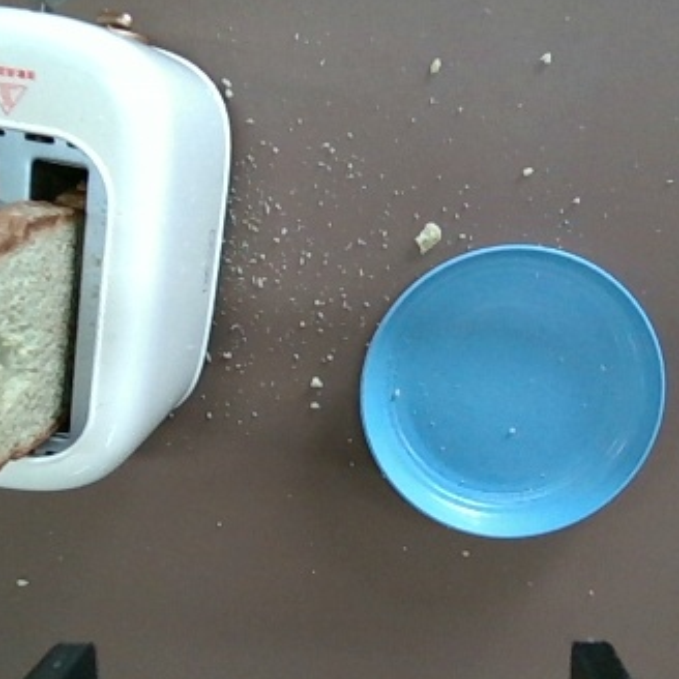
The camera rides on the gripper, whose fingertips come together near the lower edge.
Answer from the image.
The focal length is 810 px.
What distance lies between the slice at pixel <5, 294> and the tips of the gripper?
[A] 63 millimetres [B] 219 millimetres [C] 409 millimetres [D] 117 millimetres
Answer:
[B] 219 millimetres
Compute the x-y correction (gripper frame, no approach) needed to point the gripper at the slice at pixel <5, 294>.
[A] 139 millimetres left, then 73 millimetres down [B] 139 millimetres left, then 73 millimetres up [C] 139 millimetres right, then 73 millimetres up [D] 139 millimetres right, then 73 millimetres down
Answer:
[B] 139 millimetres left, then 73 millimetres up
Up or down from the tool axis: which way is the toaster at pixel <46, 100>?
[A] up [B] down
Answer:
[A] up
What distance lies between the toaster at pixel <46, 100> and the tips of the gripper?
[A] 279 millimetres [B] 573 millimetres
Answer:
[A] 279 millimetres
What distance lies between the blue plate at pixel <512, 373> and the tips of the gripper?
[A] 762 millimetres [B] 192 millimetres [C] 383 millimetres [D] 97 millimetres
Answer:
[C] 383 millimetres
